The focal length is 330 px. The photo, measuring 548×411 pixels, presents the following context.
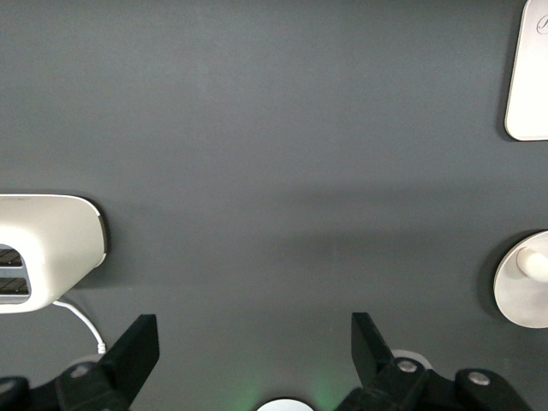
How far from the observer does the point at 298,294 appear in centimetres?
62.2

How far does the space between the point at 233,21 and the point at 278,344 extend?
574 mm

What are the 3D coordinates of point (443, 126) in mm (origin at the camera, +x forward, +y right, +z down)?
(533, 270, -134)

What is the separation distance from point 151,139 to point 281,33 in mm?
262

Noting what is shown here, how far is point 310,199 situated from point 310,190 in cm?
1.5

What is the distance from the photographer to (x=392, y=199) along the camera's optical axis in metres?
0.568

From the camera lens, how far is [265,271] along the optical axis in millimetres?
607

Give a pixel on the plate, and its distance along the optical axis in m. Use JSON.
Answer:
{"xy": [518, 300], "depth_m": 0.612}

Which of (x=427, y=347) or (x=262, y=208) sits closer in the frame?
(x=262, y=208)

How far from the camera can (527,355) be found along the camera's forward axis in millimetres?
665

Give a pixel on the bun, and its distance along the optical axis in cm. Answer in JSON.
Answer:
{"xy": [535, 265], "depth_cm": 56.4}

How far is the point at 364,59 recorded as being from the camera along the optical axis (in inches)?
19.84

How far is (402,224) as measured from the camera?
1.908 feet

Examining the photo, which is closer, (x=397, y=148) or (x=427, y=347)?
(x=397, y=148)

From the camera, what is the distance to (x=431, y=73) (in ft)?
1.673

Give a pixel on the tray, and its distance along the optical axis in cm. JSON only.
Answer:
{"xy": [530, 77], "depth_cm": 50.7}

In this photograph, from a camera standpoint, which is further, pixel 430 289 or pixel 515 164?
pixel 430 289

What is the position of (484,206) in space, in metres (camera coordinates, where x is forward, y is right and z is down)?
(0.573, 0.361, -0.004)

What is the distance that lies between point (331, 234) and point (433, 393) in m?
0.490

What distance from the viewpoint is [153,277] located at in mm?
611
